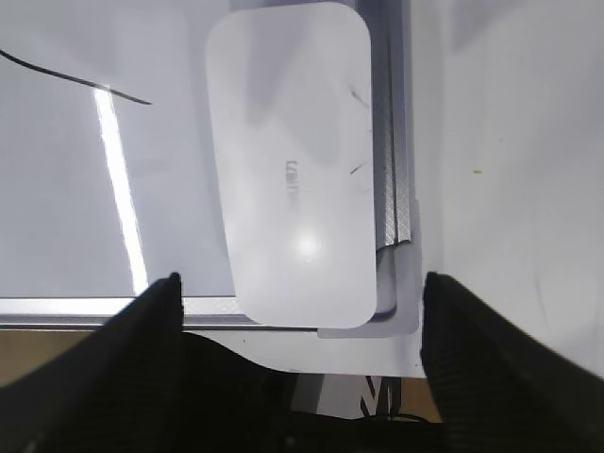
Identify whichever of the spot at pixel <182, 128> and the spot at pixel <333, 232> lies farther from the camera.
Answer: the spot at pixel <182, 128>
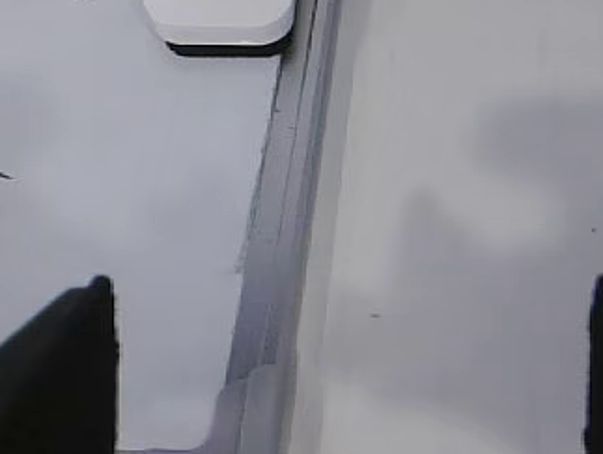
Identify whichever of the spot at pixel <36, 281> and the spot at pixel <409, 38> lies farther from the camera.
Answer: the spot at pixel <409, 38>
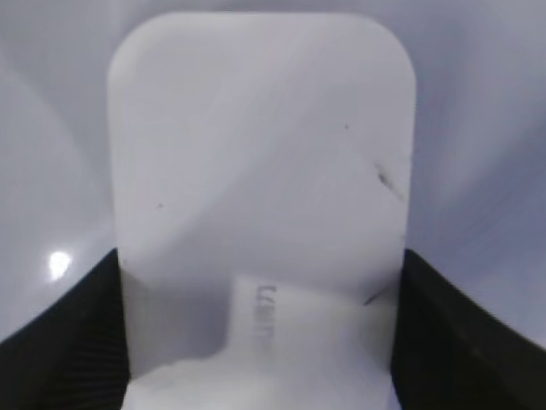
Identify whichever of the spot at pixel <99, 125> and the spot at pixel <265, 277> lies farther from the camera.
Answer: the spot at pixel <99, 125>
